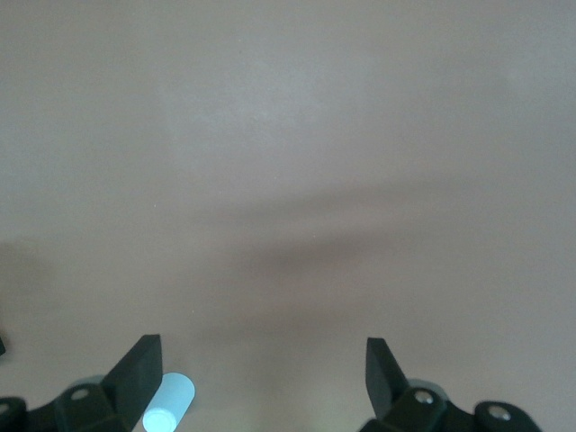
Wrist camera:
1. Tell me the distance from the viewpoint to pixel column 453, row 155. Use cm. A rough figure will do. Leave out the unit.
57
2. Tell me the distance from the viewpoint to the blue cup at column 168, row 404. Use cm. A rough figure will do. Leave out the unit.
58
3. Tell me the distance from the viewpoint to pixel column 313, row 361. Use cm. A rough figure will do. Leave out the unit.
64
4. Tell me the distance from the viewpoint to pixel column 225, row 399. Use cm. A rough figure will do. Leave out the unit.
66
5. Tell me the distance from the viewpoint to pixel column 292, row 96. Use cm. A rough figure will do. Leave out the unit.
55
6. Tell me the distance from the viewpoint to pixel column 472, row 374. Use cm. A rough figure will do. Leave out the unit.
65
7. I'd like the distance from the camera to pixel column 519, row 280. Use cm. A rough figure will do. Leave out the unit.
61
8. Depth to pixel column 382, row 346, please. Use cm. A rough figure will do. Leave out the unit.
13
